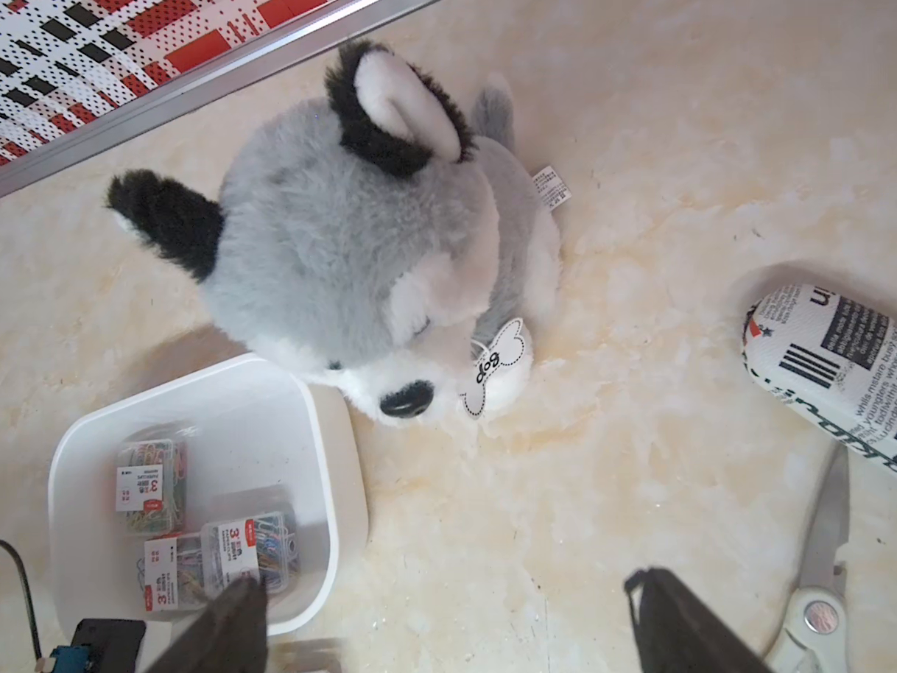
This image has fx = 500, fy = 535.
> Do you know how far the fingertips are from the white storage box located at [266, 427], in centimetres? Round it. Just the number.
34
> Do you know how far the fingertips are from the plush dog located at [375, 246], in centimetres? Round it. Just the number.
10
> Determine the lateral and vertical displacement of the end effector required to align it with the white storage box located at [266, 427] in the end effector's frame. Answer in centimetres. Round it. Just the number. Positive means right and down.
(-15, 15)
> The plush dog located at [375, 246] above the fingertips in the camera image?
yes
